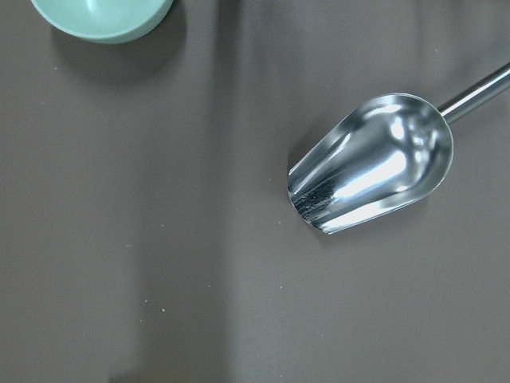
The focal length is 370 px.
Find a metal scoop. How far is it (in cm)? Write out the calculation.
Position in the image: (371, 163)
Opposite edges: (384, 95), (426, 195)
Size in pixels = √((426 - 384)² + (195 - 95)²) = 108 px
Physical size ≈ 9.6 cm
Depth = focal length · physical size / size in pixels = 370 · 9.6 / 108 = 32.9 cm
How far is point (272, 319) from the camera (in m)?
0.36
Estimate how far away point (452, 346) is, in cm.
35.6
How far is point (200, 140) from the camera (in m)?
0.36
